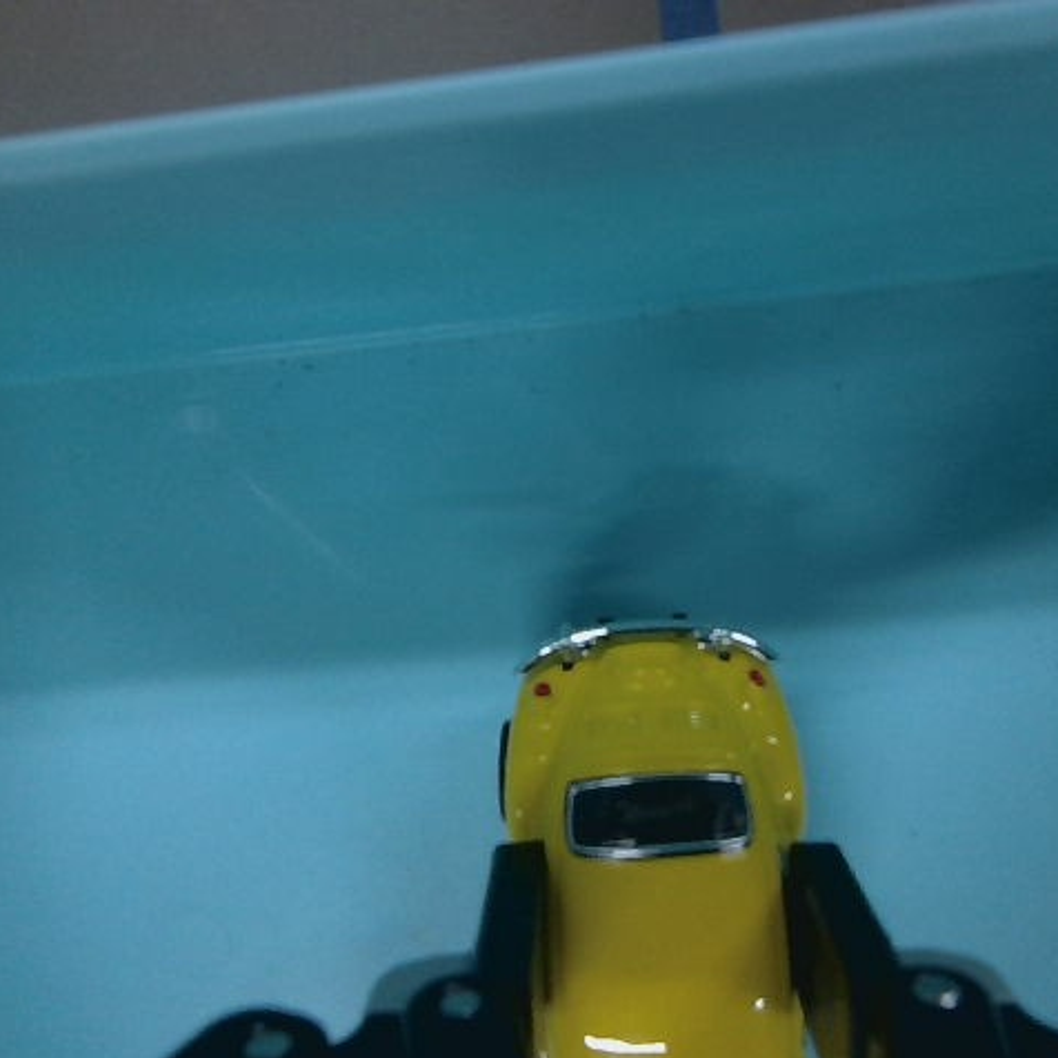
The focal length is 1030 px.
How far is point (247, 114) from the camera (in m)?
0.087
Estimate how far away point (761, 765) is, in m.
0.159
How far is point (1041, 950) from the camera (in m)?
0.188
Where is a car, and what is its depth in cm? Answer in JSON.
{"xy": [652, 765], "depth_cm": 15.2}
